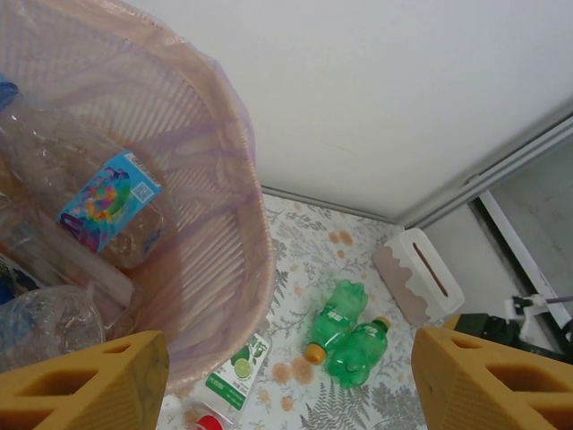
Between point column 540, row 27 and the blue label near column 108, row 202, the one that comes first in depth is the blue label near column 108, row 202.
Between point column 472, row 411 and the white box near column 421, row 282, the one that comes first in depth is point column 472, row 411.
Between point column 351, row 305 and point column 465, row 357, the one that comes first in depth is point column 465, row 357.
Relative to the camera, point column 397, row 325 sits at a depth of 72.0 cm.
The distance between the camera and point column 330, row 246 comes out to 72.9 cm.
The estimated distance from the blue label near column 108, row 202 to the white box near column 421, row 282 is 63.0 cm.
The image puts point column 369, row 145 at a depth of 73.5 cm.
